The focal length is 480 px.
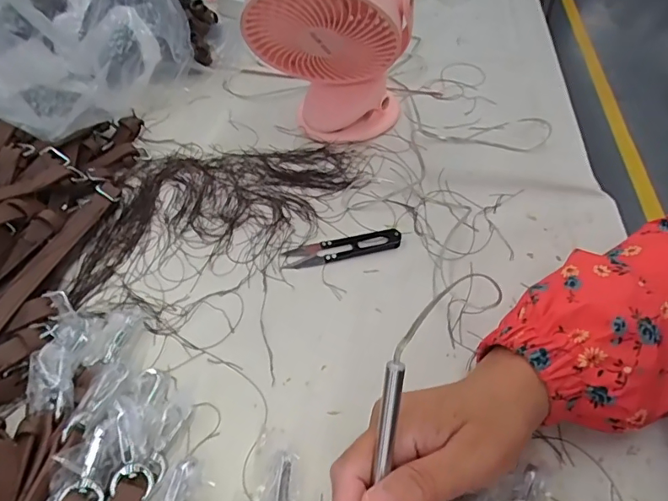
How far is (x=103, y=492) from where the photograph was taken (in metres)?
0.270

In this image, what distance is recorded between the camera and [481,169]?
45.9cm

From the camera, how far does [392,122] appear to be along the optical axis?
1.670 ft

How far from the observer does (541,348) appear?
0.279 m

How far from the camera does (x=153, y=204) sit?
0.429 m

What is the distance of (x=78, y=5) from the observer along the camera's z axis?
0.467 meters

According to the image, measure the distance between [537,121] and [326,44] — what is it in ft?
0.790

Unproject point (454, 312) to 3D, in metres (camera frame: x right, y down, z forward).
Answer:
(0.095, 0.049, 0.374)

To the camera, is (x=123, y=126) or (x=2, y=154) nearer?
(x=2, y=154)

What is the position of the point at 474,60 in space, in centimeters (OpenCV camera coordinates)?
(17.7, -24.0, 59.9)

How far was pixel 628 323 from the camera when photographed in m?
0.276

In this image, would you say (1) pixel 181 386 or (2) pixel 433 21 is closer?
(1) pixel 181 386

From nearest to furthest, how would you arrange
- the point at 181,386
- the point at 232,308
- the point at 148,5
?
the point at 181,386 → the point at 232,308 → the point at 148,5

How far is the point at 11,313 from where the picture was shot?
1.076 feet

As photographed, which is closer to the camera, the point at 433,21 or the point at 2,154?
the point at 2,154

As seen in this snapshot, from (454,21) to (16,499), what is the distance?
2.365 ft

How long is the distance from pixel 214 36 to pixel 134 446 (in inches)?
19.87

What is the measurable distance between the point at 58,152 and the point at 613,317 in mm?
452

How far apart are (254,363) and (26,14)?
0.404 meters

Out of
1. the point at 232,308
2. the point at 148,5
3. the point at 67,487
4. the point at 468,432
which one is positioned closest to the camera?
the point at 468,432

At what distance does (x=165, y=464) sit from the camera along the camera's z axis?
0.297 metres

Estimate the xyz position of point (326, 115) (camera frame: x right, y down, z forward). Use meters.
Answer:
(-0.007, -0.140, 0.494)

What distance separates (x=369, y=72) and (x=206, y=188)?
188mm
